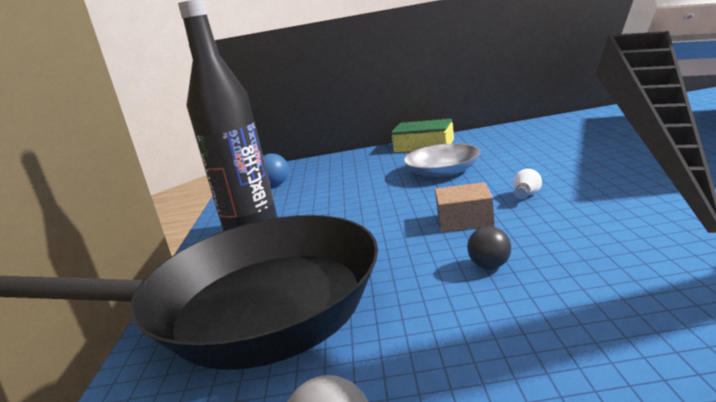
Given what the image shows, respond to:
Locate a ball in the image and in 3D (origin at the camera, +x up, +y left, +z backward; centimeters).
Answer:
[489, 247], at (-4.5, -12.5, -47.3)

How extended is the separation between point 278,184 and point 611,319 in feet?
1.88

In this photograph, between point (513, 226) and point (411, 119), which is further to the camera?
point (411, 119)

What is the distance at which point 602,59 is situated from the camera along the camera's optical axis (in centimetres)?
29.8

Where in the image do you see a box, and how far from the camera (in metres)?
(464, 207), 0.575 metres

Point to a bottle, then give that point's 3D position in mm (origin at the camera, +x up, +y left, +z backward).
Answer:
(224, 128), at (88, 160, -595)

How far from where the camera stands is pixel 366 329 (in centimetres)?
43.7

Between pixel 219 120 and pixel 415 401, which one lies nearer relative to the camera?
pixel 415 401

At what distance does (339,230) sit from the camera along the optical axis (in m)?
0.56

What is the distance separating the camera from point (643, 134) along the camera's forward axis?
270mm

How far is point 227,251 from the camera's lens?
579 mm

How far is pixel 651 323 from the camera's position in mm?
384

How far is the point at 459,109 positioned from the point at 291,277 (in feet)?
1.93

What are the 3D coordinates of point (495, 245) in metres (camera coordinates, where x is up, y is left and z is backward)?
(-0.042, -0.131, -0.472)

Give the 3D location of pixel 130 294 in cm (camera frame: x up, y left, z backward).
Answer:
(-9.3, 22.5, -49.1)

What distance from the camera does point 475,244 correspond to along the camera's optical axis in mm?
481

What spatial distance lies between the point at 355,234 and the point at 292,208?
0.761 ft

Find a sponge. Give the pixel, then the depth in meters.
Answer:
(421,134), 0.894 meters

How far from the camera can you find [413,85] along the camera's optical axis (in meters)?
0.97

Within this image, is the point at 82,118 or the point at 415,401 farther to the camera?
the point at 82,118

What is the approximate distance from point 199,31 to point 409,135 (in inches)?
17.16
